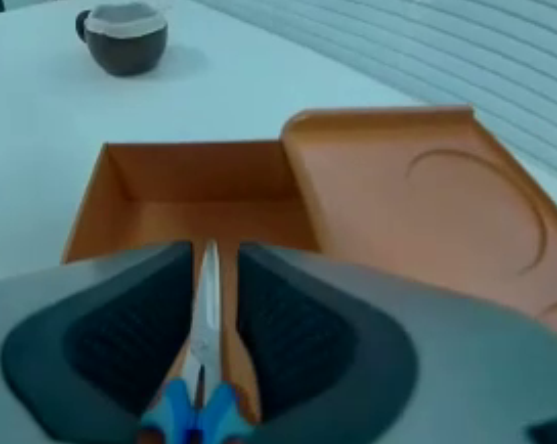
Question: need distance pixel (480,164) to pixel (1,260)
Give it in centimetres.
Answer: 29.7

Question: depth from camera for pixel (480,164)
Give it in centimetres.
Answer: 18.0

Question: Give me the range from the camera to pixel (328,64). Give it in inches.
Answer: 15.9

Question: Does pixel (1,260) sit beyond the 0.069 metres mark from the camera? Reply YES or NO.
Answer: YES

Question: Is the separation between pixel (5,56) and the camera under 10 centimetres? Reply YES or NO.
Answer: NO

